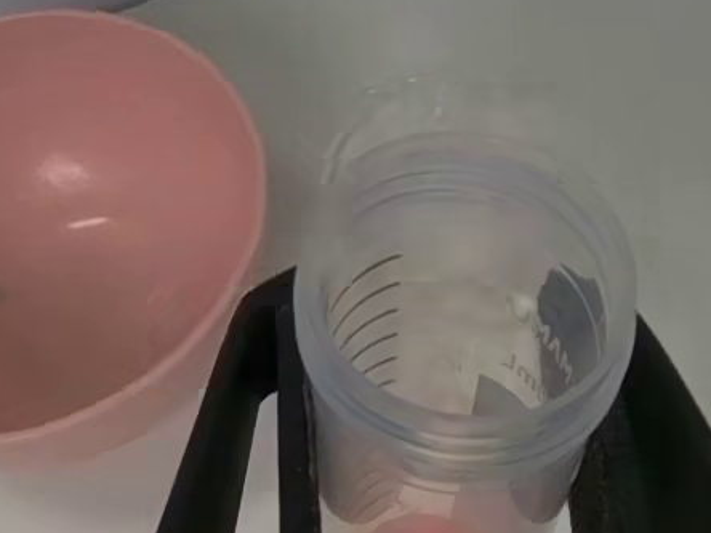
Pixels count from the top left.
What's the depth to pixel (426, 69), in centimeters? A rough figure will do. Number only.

41

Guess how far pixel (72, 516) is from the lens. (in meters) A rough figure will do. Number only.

0.33

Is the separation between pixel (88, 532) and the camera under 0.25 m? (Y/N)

N.

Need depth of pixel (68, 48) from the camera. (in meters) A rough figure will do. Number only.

0.34

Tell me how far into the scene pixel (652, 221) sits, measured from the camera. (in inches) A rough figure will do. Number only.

14

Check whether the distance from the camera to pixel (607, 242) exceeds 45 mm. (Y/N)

Y.

